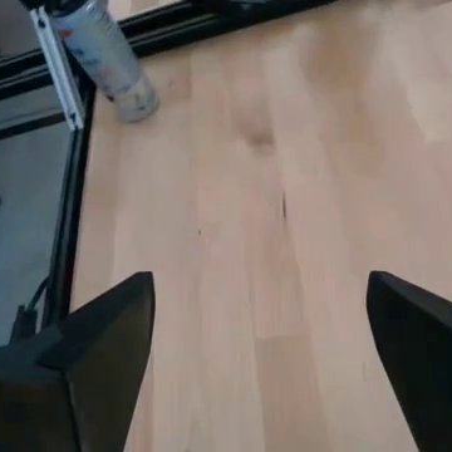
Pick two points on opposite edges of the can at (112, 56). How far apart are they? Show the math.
Real span ≈ 5.5 cm
Edge pixels: (87, 72), (130, 45)
Span in the image = √((130 - 87)² + (72 - 45)²) = 51 px
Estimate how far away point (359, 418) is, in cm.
30.1
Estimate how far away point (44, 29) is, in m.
0.513
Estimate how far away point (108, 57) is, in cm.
43.4
